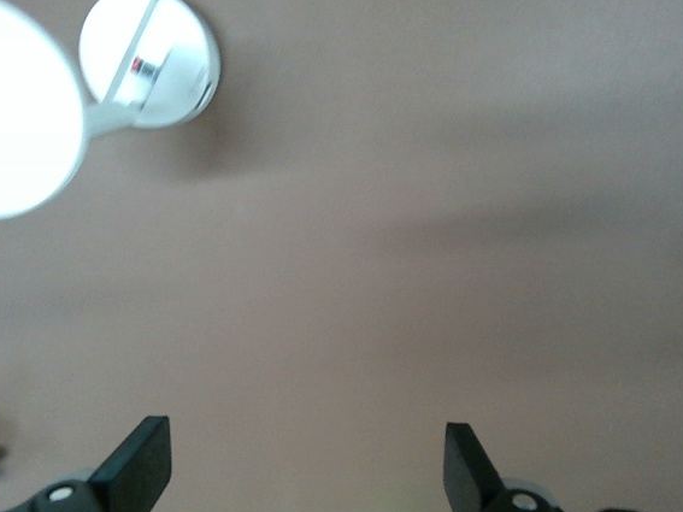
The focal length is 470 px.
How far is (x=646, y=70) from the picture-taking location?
1.500ft

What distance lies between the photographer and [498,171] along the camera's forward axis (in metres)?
0.485

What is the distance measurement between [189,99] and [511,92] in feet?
1.016

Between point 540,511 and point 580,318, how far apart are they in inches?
19.30

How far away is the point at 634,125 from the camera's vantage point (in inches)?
18.57

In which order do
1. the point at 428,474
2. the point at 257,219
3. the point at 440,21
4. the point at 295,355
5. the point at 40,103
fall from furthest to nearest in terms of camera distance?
the point at 428,474 > the point at 295,355 > the point at 257,219 > the point at 440,21 > the point at 40,103

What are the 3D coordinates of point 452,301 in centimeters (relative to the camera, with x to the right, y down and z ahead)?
(12.5, 5.2, 52.7)

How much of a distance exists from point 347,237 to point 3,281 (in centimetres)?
39.8

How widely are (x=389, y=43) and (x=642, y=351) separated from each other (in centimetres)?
45.0

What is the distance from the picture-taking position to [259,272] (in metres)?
0.520

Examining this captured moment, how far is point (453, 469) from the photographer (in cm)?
13.7

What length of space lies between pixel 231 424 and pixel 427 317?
10.97 inches

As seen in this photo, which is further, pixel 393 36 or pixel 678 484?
pixel 678 484

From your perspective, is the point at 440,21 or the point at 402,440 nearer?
the point at 440,21

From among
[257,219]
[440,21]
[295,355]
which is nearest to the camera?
[440,21]

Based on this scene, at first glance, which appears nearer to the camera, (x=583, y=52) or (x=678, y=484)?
(x=583, y=52)

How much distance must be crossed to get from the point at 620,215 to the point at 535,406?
0.806 feet

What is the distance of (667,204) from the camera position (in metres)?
0.494

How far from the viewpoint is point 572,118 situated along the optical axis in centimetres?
47.0

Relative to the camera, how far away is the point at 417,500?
609 mm

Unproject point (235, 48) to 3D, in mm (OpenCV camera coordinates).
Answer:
(-102, -200, 454)

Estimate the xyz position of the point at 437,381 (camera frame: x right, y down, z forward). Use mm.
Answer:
(116, 151, 557)

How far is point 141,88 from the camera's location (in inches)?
17.34
